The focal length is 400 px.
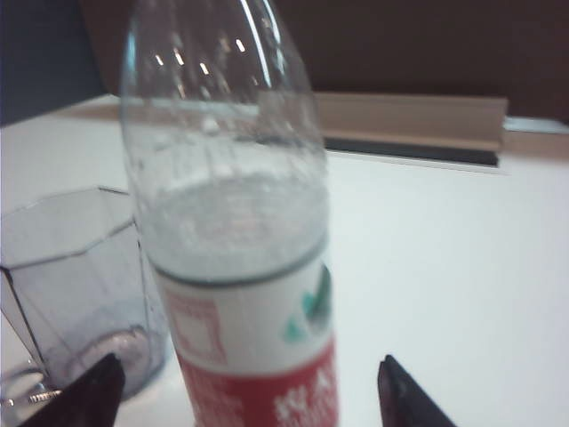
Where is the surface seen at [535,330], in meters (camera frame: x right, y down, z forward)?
(0.151, 0.073, 0.249)

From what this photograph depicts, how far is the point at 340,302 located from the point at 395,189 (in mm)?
192

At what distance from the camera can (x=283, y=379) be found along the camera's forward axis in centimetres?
13.7

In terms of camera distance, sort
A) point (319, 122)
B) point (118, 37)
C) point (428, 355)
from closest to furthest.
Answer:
point (428, 355) → point (319, 122) → point (118, 37)

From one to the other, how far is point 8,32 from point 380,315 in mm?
896

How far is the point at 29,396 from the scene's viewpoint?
0.777ft

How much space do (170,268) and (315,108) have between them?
0.542m

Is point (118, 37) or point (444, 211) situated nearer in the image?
point (444, 211)

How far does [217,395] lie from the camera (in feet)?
0.452

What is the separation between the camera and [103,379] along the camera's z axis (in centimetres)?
9.0

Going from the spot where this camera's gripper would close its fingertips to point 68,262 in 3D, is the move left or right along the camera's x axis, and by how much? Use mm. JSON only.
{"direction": "left", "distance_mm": 88}

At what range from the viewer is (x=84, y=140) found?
0.705m

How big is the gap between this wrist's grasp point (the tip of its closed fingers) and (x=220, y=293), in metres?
0.027

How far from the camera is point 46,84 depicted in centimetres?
87.2

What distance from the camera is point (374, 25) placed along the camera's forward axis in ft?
1.838

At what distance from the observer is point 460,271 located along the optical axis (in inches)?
12.04

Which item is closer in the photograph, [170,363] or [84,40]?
[170,363]

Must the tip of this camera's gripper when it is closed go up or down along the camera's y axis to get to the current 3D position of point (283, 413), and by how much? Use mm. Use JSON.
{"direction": "down", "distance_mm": 34}

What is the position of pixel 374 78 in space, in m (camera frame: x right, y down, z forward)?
(0.125, -0.196, 0.594)

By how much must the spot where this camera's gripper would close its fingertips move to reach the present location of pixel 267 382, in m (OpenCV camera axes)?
(0.001, 0.019, 0.038)

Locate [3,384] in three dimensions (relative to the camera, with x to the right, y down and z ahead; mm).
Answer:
(-176, 106, 246)

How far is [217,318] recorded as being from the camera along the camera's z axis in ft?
0.395

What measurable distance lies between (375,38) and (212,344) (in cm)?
54.4

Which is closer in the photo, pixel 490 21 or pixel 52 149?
pixel 490 21

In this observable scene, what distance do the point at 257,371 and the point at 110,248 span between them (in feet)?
0.326

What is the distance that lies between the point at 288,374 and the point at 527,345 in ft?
0.577

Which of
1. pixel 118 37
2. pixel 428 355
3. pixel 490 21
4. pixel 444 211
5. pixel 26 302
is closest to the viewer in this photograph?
pixel 26 302
